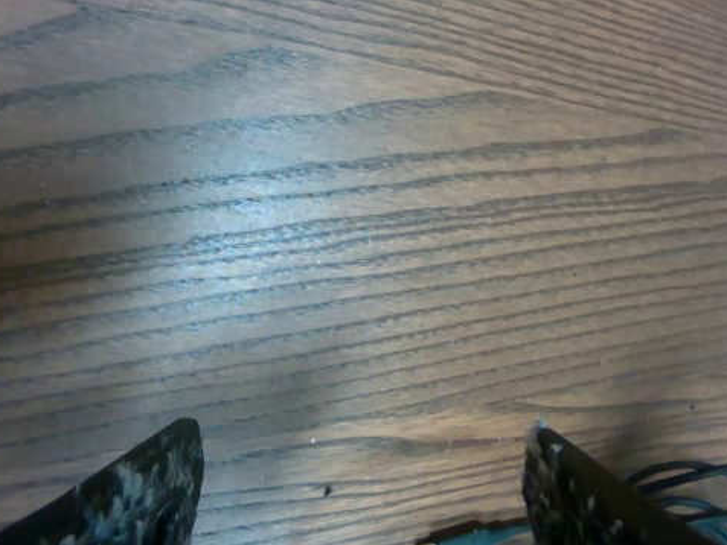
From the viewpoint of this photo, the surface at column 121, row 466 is 2.8 in away.
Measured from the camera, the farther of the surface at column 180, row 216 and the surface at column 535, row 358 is the surface at column 535, row 358.
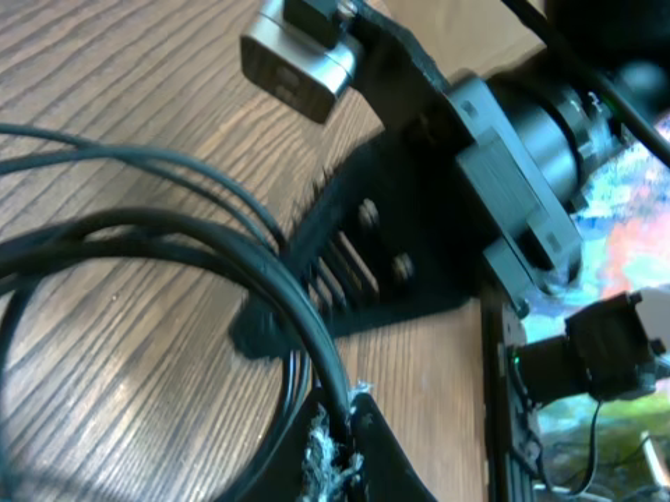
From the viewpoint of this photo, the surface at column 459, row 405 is 16.3 in away.
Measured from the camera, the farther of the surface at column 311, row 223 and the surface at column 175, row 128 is the surface at column 175, row 128.
